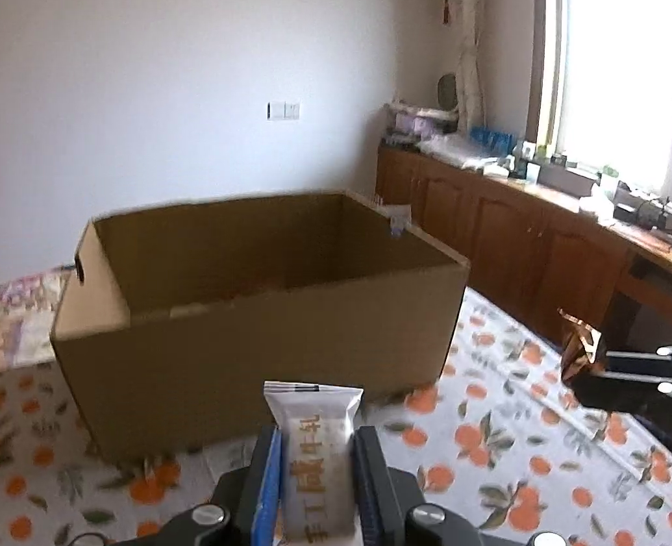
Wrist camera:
[request] Which is nearer to the camera, would you say: the point at (504, 128) or the point at (608, 323)?
[reply] the point at (608, 323)
[request] Tell me how far into the scene the point at (81, 529) sits, measured from the camera.
[reply] approx. 7.2 inches
[request] Depth of the point at (423, 341) from the viewer?
[reply] approx. 12.7 inches
[request] Out of the point at (478, 508) and the point at (472, 45), which one is the farther away?
[reply] the point at (472, 45)
[request] depth of the point at (126, 376)
[reply] approx. 8.4 inches
[request] What's the straight distance from the point at (478, 508) over to the point at (423, 341)?
[reply] approx. 5.6 inches
